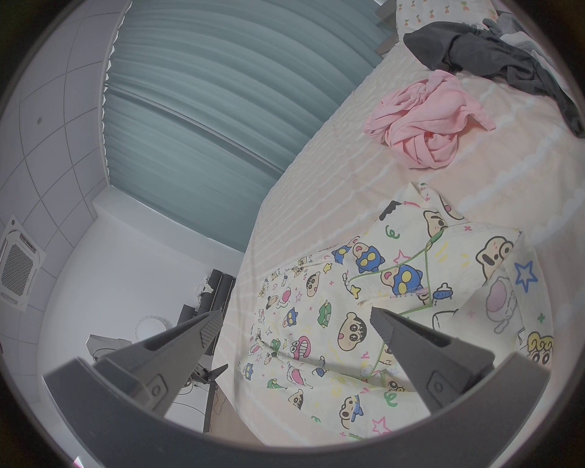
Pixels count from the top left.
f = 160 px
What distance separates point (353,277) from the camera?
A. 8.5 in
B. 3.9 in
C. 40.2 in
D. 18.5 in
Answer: A. 8.5 in
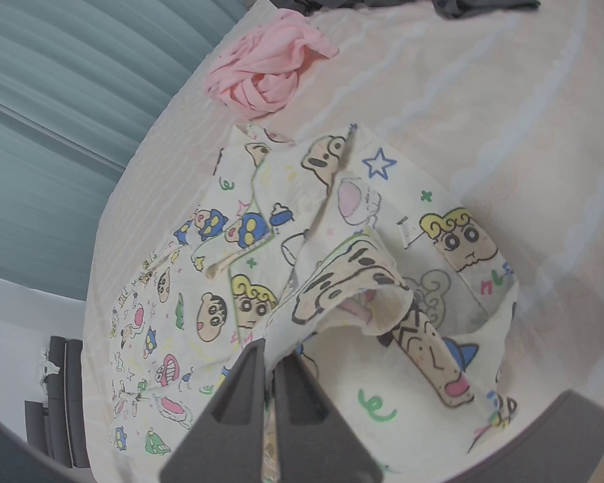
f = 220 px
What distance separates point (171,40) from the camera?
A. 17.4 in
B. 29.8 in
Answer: B. 29.8 in
